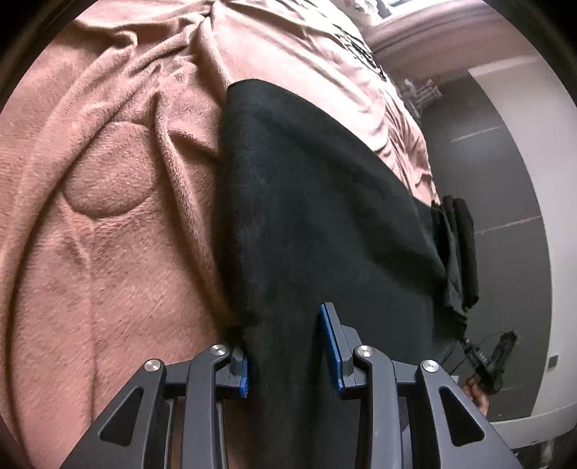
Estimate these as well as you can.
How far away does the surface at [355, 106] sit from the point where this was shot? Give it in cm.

29.1 cm.

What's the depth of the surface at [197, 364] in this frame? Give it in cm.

6.6 cm.

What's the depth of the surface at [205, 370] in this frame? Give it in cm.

6.4 cm.

